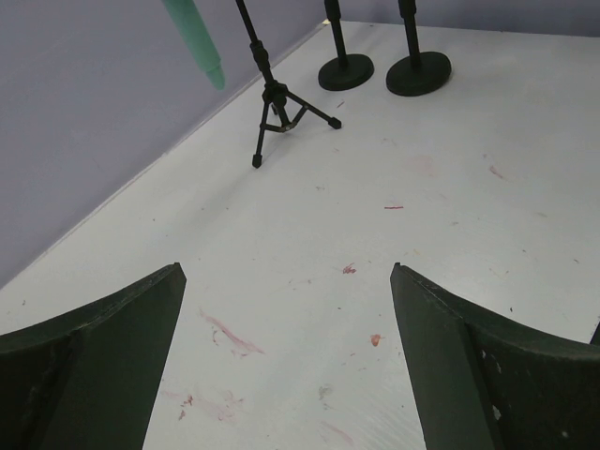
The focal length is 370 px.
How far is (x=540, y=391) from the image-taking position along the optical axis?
0.058 meters

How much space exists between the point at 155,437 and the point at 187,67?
63.3 cm

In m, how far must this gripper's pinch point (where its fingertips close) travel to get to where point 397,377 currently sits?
0.256

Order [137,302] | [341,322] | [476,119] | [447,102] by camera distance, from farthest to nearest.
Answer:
[447,102]
[476,119]
[341,322]
[137,302]

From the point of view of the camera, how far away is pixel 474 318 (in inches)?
3.55

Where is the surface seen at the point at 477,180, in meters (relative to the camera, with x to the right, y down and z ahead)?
(0.227, -0.063, 0.472)

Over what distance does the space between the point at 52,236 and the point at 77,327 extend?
2.214 feet

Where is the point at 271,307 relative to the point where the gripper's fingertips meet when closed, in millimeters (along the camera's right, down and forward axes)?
(-31, 74, 289)

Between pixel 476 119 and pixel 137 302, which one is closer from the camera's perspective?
pixel 137 302

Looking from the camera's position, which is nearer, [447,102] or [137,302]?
[137,302]

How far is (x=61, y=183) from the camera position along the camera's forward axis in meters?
0.618

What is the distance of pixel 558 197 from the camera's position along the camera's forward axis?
0.424 m

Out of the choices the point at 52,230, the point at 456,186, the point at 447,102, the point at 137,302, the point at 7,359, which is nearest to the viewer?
the point at 7,359

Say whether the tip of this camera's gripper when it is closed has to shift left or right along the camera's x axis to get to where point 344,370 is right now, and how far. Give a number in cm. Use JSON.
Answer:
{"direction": "right", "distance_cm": 4.9}

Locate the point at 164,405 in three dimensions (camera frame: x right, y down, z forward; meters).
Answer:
(-0.151, 0.193, 0.398)

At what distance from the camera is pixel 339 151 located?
1.913 ft

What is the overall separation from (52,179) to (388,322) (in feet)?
1.910

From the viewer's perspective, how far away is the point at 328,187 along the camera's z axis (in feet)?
1.766

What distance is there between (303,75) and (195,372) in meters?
0.616

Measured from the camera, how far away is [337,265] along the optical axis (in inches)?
17.71

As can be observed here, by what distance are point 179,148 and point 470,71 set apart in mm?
550

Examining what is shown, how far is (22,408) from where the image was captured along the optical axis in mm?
65

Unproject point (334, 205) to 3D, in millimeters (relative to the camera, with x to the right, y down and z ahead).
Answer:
(44, -33, 514)

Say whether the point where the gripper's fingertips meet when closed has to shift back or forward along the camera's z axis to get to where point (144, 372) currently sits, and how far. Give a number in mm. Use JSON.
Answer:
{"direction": "back", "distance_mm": 35}

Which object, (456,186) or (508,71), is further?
(508,71)

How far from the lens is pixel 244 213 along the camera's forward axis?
55.4cm

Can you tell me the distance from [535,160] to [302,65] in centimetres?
52.7
